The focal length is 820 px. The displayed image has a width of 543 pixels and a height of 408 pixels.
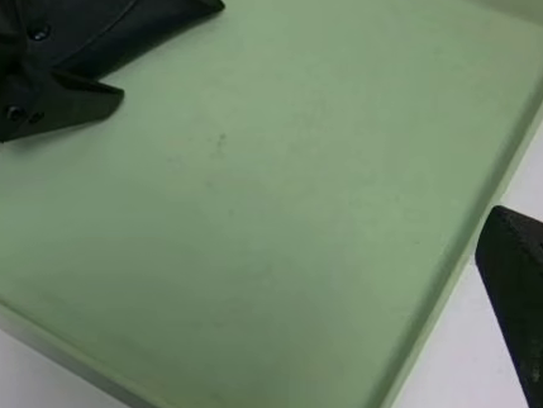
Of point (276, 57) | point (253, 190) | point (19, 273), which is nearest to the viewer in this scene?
point (19, 273)

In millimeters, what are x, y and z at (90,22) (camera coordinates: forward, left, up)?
(348, 77, 77)

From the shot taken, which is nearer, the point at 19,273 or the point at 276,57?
the point at 19,273

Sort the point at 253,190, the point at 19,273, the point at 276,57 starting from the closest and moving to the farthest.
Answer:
the point at 19,273 < the point at 253,190 < the point at 276,57

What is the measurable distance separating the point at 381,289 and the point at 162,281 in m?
0.084

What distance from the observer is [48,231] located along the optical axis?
0.335 meters

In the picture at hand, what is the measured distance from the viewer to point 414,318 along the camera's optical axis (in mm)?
324

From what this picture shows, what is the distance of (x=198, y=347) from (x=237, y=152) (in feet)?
0.288

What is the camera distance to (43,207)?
340 millimetres

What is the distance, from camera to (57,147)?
13.92 inches

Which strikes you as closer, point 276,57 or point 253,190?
point 253,190

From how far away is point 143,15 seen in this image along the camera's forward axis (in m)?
0.359

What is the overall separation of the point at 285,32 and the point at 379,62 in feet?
0.143

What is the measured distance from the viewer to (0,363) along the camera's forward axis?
0.309 metres

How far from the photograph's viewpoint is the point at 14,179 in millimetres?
345

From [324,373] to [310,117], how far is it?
11.3 cm

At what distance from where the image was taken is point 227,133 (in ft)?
1.181

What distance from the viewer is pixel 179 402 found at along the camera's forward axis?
0.304m

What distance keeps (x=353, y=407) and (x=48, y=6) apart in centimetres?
20.4

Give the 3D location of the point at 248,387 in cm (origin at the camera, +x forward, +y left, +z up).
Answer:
(30.8, 0.9, -6.8)

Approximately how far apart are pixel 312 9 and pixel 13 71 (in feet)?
0.495

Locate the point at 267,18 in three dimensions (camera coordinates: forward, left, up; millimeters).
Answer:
(390, 4, 84)
